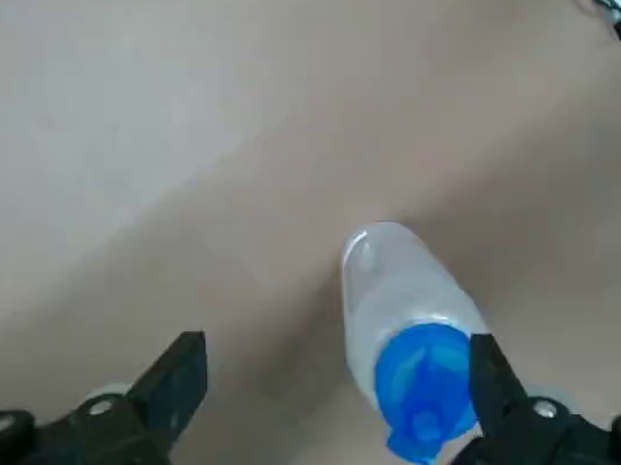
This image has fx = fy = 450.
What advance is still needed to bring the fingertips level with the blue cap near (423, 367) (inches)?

Estimated 2.5 inches.

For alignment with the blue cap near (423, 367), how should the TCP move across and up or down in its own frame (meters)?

It's 0.037 meters to the right and 0.045 meters down.

